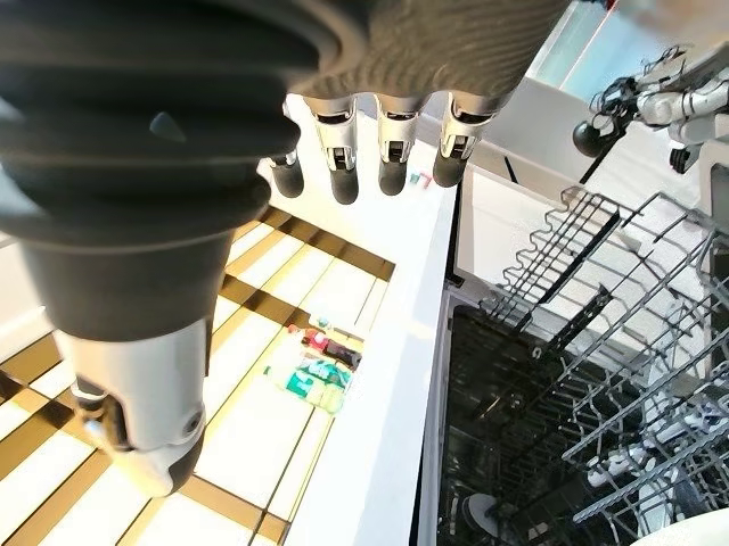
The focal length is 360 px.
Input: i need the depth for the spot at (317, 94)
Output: Estimated at 10.0 cm.
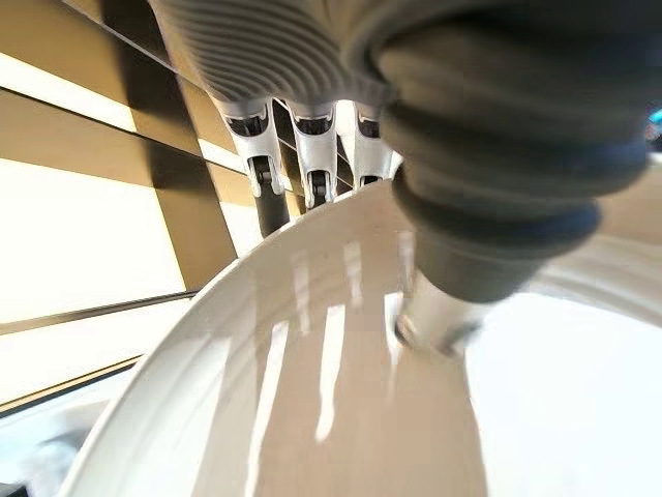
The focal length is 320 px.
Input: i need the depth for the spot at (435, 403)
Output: Estimated at 11.5 cm.
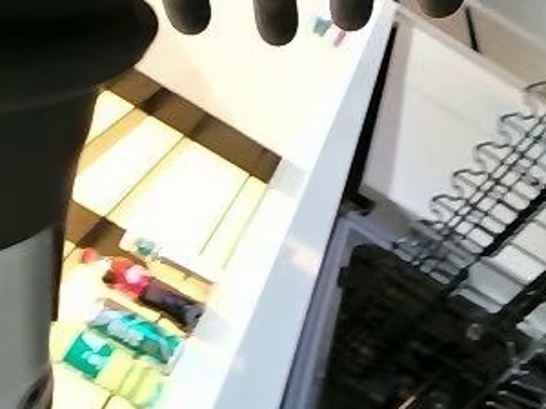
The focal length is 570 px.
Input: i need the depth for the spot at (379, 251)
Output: Estimated at 68.2 cm.
